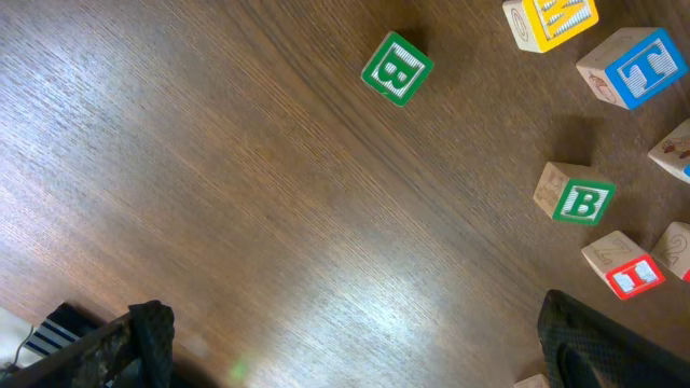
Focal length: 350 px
Question: In this image, how far are the gripper's fingertips from the wooden block @ column 623, row 265?
Answer: The wooden block @ column 623, row 265 is 23.6 centimeters away.

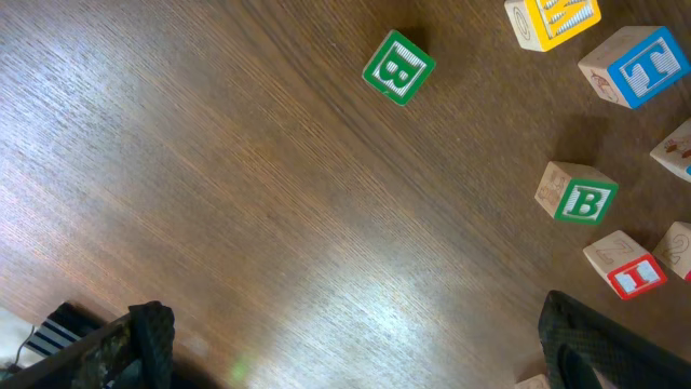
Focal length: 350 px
Question: In this image, how far are the gripper's fingertips from the wooden block @ column 637, row 64?
Answer: The wooden block @ column 637, row 64 is 20.2 centimeters away.

